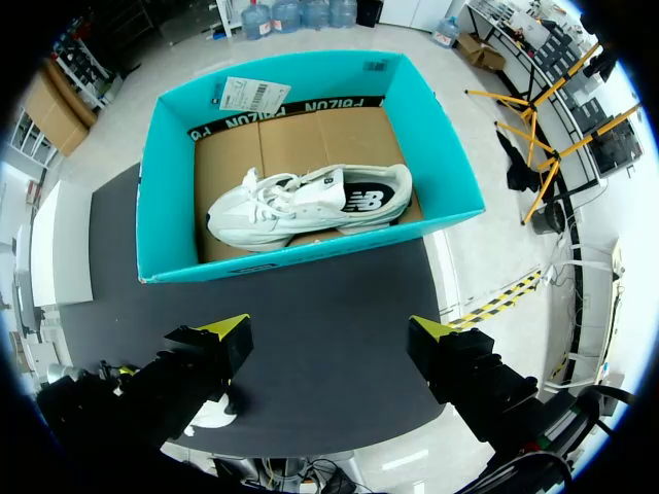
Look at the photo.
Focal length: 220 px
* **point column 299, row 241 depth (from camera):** 0.332 meters
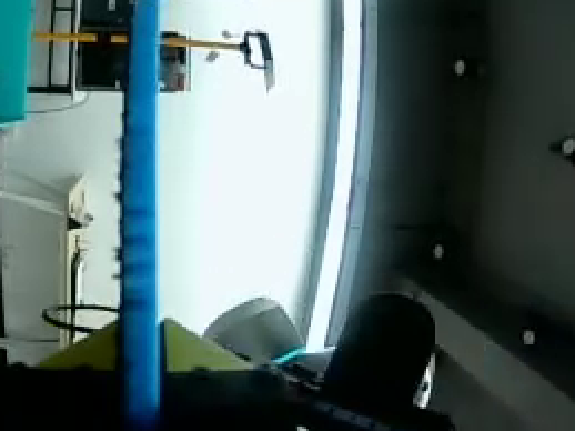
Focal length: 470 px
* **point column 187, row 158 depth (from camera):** 3.088 meters
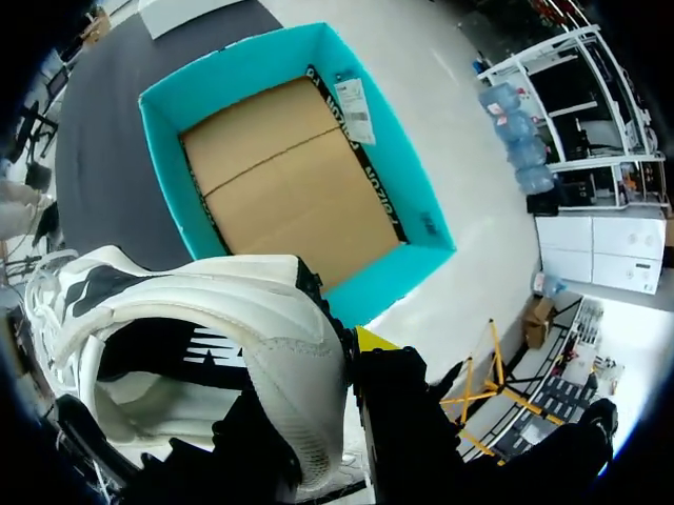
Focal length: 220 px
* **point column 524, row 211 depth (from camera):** 1.723 meters
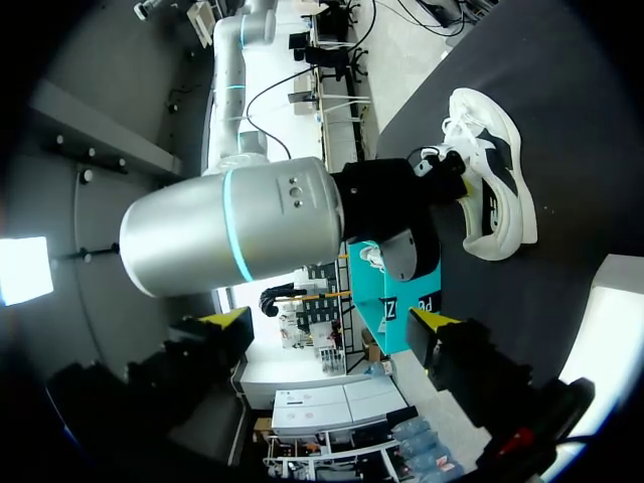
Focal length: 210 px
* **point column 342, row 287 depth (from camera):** 3.226 meters
